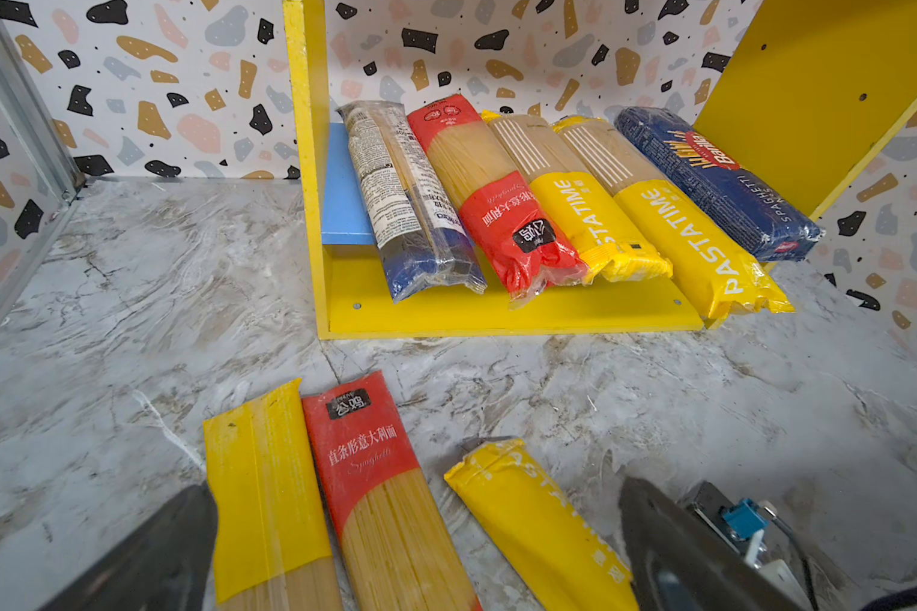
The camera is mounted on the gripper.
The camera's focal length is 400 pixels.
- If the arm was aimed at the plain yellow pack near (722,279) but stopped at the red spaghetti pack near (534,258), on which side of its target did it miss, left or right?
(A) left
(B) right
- A
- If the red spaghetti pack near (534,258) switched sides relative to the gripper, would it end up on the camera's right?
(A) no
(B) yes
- A
